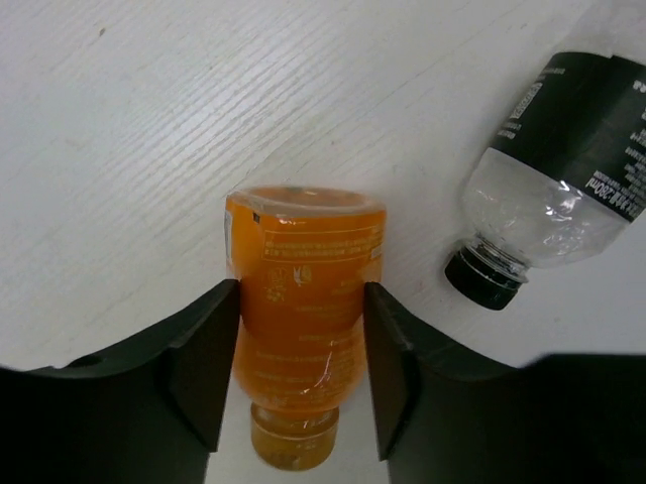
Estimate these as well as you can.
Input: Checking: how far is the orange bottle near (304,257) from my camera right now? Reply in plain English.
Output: The orange bottle near (304,257) has a depth from the camera of 13.1 cm.
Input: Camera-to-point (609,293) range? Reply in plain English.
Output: The distance from the camera to point (609,293) is 20.6 cm.
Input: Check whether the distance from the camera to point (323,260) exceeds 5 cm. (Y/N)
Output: Y
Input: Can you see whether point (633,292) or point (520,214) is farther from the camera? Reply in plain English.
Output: Of the pair point (633,292) and point (520,214), the one farther out is point (633,292).
